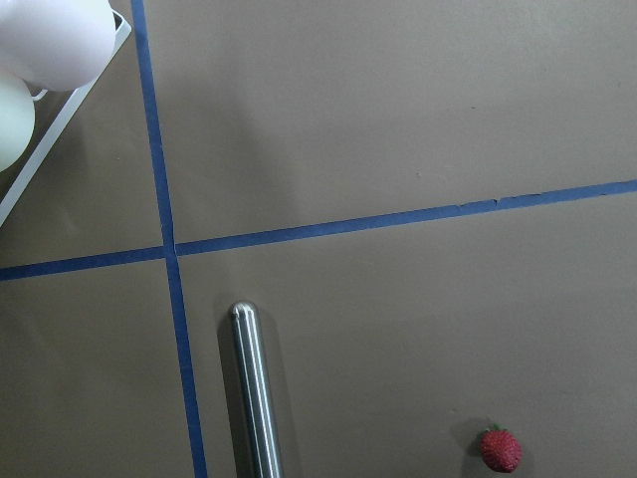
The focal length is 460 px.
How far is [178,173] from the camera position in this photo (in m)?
0.369

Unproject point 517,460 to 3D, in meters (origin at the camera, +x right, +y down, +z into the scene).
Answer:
(0.146, 0.162, 0.341)

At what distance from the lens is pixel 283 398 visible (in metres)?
0.365

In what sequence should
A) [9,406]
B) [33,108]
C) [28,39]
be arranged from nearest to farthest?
[28,39]
[33,108]
[9,406]

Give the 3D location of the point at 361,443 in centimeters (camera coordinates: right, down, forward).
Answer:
(3.4, 16.0, 36.6)

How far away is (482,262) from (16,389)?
1.253ft

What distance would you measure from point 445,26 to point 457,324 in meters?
0.242

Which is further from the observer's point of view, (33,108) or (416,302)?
(416,302)

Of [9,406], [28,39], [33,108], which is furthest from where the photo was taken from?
[9,406]

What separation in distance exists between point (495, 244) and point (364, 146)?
0.131 metres

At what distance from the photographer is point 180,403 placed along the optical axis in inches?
14.32

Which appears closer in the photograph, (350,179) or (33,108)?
(33,108)

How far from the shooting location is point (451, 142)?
0.375 m

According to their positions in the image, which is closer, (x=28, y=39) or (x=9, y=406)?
(x=28, y=39)

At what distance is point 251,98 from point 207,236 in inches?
4.59

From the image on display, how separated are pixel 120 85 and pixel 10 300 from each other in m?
0.191

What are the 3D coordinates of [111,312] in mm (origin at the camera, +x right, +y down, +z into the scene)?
(-163, 56, 365)

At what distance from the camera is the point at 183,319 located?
14.41 inches

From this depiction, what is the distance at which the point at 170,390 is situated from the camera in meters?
0.364

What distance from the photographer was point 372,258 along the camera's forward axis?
37.1cm

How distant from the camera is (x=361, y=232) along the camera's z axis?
0.371 m

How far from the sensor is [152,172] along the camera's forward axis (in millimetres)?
369

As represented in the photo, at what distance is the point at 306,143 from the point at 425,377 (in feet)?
0.689
